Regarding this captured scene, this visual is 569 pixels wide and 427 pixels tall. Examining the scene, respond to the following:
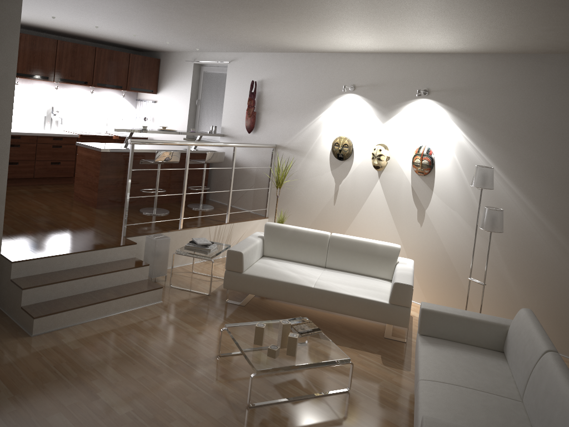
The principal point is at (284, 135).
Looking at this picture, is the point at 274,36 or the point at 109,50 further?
the point at 109,50

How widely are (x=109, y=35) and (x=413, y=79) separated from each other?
4435 mm

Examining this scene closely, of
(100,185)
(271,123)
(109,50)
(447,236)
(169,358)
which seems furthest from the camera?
(109,50)

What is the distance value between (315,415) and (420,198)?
2.87 metres

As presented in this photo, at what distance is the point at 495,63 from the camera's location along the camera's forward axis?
16.4 ft

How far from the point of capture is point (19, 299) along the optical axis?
398 cm

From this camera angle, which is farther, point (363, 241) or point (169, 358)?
point (363, 241)

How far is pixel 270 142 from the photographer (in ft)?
22.9

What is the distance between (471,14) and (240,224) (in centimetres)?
414

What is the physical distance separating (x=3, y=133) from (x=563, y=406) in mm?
4394

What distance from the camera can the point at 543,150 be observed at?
4684 millimetres

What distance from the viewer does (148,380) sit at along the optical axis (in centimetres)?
338

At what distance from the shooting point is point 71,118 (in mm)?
8286

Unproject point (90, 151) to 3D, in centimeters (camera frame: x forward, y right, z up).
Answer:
(644, -256, -21)

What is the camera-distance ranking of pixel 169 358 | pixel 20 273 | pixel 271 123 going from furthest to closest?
pixel 271 123 → pixel 20 273 → pixel 169 358

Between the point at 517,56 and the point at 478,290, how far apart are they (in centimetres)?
241

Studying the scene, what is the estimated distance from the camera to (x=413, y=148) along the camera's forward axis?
219 inches

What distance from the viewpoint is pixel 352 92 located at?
20.1 feet

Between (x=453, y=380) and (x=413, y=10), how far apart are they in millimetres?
2506

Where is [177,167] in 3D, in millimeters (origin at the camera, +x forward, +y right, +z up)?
(7211, -1585, -466)

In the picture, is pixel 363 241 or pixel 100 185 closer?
pixel 363 241

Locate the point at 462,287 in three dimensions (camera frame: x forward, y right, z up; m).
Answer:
(5.13, 1.87, -1.60)

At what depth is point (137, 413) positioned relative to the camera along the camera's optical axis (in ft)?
9.89
